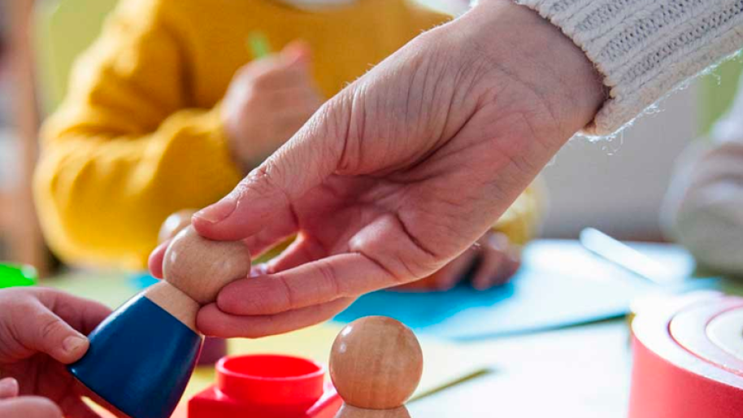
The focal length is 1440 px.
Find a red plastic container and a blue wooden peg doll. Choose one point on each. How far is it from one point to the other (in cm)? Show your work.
Red plastic container: at (262, 413), depth: about 55.1 cm
Blue wooden peg doll: at (160, 331), depth: about 52.0 cm
Difference across the image: about 4.9 cm
Depth difference = 55.1 - 52.0 = 3.1 cm
Total distance = sqrt(difference across the image^2 + depth difference^2) = sqrt(4.9^2 + 3.1^2) = 5.8 cm
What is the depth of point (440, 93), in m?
0.575
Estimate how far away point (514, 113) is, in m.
0.581
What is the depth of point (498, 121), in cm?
58.2
